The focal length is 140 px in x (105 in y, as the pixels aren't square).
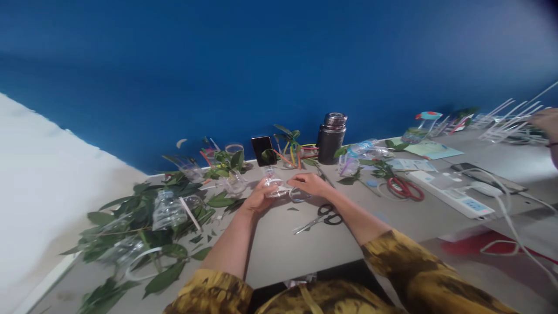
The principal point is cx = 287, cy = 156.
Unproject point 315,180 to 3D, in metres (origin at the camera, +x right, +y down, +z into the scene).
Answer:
(0.078, 0.088, 0.379)

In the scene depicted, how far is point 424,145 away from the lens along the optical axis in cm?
66.7

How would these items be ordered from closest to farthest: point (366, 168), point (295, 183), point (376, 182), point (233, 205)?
point (295, 183), point (233, 205), point (376, 182), point (366, 168)

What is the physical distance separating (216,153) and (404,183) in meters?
0.639

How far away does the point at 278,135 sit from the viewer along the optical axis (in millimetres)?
509

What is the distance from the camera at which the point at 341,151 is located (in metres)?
0.470

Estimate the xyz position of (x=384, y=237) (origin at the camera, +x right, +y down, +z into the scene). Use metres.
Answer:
(0.198, 0.220, 0.280)

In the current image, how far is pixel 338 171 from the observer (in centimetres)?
52.9

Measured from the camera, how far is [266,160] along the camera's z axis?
1.807 feet

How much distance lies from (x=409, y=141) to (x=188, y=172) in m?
1.039

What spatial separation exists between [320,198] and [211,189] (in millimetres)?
389

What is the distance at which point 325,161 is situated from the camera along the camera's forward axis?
0.579 metres

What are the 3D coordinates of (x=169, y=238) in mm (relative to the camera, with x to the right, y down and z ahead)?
(-310, 289, 363)

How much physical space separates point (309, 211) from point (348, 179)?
0.690 feet

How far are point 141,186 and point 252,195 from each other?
0.456 metres

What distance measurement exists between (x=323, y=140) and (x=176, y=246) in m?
0.584

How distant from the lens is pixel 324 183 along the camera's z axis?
14.75 inches

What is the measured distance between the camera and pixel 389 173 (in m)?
0.513

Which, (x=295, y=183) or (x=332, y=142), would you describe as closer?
(x=295, y=183)

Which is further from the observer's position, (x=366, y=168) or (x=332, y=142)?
(x=366, y=168)

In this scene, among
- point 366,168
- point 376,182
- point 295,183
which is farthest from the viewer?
point 366,168

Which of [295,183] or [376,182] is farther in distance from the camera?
[376,182]

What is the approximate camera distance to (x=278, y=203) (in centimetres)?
43.1
